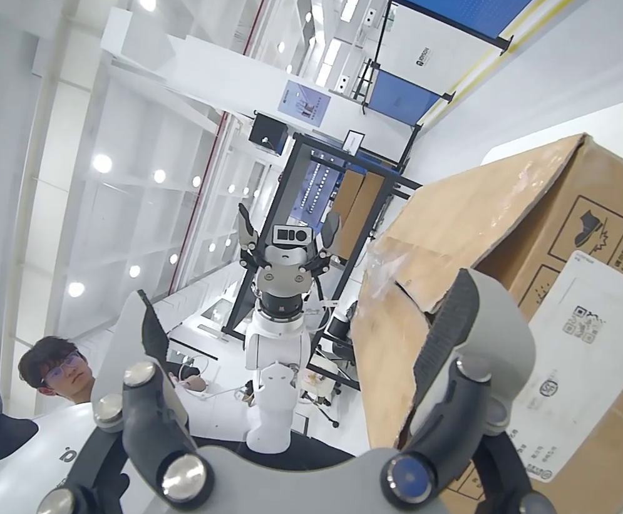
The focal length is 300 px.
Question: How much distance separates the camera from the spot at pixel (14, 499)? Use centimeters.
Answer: 31.9 cm

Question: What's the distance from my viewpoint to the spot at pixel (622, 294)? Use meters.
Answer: 0.157 m

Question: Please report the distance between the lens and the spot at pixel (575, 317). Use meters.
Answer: 0.162 m

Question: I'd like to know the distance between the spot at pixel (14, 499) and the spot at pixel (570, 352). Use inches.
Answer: 22.1 in

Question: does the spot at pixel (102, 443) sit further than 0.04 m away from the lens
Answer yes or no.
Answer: Yes

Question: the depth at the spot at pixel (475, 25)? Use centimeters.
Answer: 249.0 cm

